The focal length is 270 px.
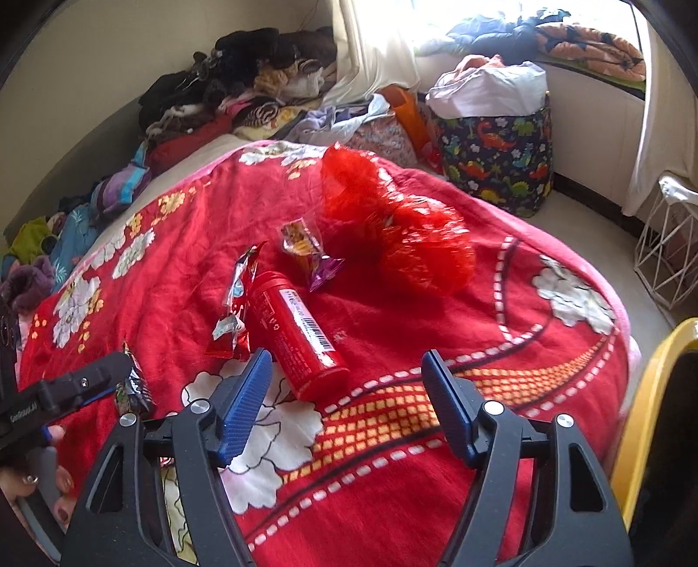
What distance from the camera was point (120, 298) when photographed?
0.811ft

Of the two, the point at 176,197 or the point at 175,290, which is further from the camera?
the point at 176,197

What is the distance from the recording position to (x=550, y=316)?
0.133 metres

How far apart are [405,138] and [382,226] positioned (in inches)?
51.07

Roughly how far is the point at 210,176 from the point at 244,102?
3.684ft

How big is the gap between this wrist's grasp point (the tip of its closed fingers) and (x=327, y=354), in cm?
1.6

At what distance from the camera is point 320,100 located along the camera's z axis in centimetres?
127.7

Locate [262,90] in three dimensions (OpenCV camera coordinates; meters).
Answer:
(-0.483, -1.110, 1.170)

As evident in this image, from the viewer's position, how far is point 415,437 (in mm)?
111

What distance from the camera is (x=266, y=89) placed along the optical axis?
1.155m

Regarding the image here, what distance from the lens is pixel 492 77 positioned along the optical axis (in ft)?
1.884

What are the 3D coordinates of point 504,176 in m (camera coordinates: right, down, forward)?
(0.586, -0.406, 0.811)

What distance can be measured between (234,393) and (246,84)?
5.341 feet

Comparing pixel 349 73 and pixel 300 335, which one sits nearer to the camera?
pixel 300 335

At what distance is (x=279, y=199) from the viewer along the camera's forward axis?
0.919 ft

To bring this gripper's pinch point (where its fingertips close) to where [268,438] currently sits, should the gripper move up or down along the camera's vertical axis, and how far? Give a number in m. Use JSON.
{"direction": "down", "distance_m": 0.049}

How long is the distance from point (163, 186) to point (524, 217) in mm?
1467

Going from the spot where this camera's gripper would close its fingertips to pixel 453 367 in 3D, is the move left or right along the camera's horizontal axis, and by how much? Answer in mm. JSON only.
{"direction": "right", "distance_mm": 56}

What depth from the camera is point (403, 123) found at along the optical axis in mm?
1188

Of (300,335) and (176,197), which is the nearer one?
(300,335)

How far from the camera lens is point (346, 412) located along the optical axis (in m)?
0.132

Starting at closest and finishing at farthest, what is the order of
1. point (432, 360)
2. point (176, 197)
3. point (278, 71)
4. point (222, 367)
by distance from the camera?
1. point (432, 360)
2. point (222, 367)
3. point (176, 197)
4. point (278, 71)

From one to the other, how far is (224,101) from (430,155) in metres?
1.198

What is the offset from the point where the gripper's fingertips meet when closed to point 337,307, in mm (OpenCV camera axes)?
(-7, -22, 46)

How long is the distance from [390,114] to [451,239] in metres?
1.272

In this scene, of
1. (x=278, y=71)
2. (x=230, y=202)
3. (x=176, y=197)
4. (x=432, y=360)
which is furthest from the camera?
(x=278, y=71)

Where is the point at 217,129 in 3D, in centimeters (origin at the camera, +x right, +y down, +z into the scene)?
(-72.1, -87.1, 118.0)
